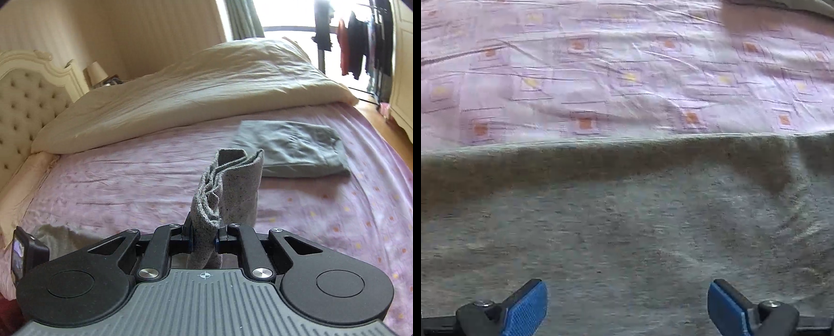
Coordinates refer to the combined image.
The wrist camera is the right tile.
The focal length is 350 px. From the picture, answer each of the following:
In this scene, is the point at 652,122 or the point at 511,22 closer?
the point at 652,122

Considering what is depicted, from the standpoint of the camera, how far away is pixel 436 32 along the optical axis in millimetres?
326

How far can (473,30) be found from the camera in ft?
1.063

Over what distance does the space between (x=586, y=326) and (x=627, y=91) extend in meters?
0.186

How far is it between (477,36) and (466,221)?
20.1 cm

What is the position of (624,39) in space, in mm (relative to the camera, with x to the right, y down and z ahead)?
(-3, -123, 319)

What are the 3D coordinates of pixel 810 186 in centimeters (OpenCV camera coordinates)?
(14.1, 1.1, 24.5)

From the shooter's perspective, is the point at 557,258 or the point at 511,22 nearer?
the point at 557,258

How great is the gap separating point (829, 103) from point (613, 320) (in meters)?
0.279

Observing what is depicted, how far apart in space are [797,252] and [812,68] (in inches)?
8.07

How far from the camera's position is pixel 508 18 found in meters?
0.332

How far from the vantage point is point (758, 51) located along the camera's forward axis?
32.1 centimetres

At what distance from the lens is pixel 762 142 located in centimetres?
25.6

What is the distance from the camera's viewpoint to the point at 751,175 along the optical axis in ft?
0.811

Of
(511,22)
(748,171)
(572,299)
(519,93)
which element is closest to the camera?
(572,299)

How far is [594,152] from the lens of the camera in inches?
9.67

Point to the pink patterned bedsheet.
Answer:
[532,52]

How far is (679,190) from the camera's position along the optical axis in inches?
9.53
